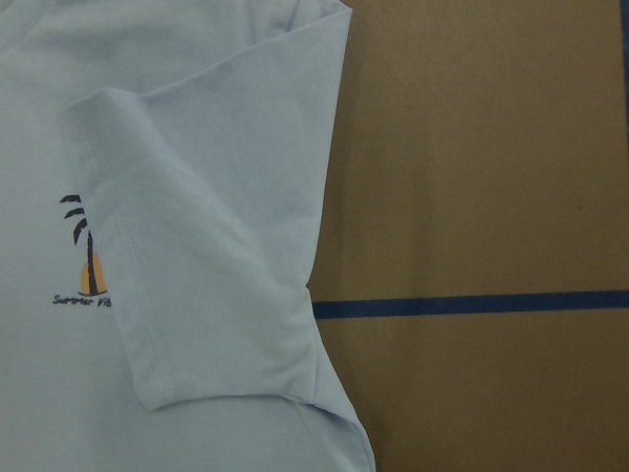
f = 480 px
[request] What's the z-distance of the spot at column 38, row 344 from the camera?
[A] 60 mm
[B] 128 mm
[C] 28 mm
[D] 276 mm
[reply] D
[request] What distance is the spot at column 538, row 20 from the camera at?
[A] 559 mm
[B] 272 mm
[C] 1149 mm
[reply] B
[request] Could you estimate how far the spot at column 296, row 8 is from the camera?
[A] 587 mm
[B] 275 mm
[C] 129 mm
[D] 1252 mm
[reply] B
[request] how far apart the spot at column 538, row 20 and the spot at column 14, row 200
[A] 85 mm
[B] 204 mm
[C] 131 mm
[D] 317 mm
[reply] D
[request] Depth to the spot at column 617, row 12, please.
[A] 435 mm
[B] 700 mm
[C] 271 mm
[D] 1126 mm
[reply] C
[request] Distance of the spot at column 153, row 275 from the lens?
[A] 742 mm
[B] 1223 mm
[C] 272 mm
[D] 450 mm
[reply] C
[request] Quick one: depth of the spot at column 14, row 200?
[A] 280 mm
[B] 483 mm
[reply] A
